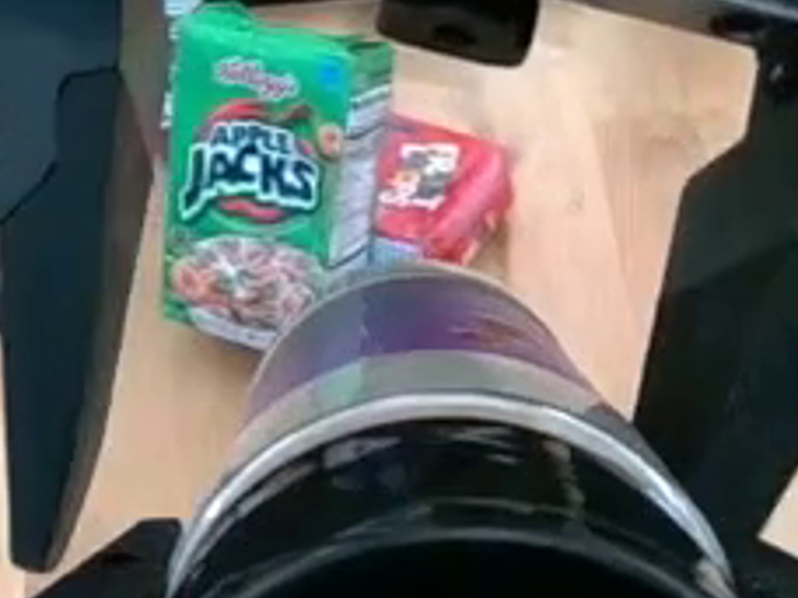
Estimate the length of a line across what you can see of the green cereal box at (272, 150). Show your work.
Physical size ≈ 11.9 cm
Edges: (247, 346), (288, 30)
Size in the image = √((288 − 247)² + (346 − 30)²) = 319 px
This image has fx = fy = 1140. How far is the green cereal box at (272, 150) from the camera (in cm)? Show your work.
Depth = focal length × physical size / size in the image = 1140 × 11.9 / 319 = 42.5 cm
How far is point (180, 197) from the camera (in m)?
0.44
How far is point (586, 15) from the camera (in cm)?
60.3
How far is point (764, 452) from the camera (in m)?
0.12
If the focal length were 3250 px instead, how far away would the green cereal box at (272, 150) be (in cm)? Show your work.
Depth = focal length × physical size / size in the image = 3250 × 11.9 / 319 = 121.2 cm
